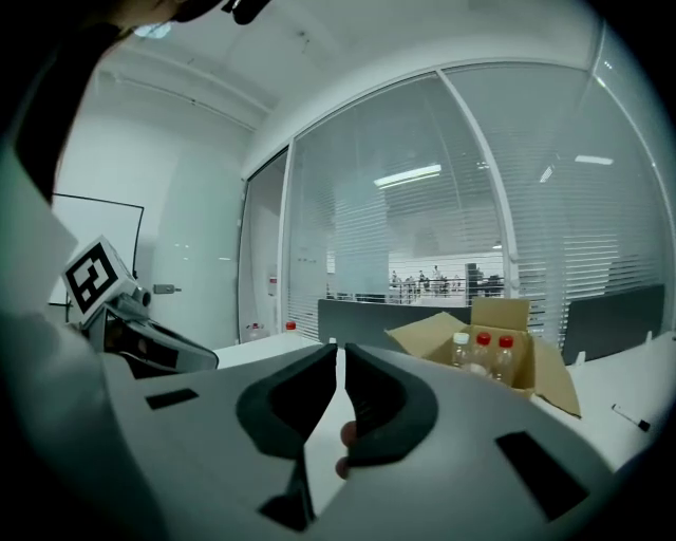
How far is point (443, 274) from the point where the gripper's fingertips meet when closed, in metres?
0.64

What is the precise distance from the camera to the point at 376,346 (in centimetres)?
65.5

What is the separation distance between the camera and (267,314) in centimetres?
211.9

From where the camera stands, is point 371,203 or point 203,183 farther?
point 203,183

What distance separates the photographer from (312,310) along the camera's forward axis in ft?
3.18

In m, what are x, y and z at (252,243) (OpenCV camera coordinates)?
(-1.232, -0.322, 2.077)

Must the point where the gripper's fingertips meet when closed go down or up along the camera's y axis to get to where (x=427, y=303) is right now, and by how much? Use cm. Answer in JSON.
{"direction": "down", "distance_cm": 10.6}

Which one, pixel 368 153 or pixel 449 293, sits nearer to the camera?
pixel 449 293

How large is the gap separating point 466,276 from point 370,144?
854 mm

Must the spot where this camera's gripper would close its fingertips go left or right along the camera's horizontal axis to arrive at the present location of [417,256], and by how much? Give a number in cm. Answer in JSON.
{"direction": "right", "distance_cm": 34.4}

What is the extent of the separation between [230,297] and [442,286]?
6.343 feet

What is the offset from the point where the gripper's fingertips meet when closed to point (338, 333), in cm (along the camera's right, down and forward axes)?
(-0.1, 28.6, 66.2)

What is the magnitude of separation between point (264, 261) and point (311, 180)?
1579 mm

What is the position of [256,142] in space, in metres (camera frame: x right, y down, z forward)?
(-1.131, -1.674, 1.674)

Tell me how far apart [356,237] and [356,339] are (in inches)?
20.25

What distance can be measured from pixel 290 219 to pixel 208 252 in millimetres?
1053

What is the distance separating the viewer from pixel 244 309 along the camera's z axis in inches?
73.97

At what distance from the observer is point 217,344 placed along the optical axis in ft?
4.43

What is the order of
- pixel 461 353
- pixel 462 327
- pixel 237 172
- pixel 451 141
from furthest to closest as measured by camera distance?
pixel 237 172
pixel 451 141
pixel 462 327
pixel 461 353

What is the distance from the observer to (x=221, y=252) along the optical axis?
1503 mm

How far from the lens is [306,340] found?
2.873ft

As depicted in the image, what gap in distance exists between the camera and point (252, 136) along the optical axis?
1.78 metres

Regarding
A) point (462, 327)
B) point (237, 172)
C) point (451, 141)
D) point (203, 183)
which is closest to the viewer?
point (462, 327)

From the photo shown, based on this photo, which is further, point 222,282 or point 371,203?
point 222,282

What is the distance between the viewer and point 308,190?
1.04 meters

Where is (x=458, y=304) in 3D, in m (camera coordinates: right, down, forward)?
(0.471, 0.153, 0.537)

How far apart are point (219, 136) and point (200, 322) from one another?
2195 millimetres
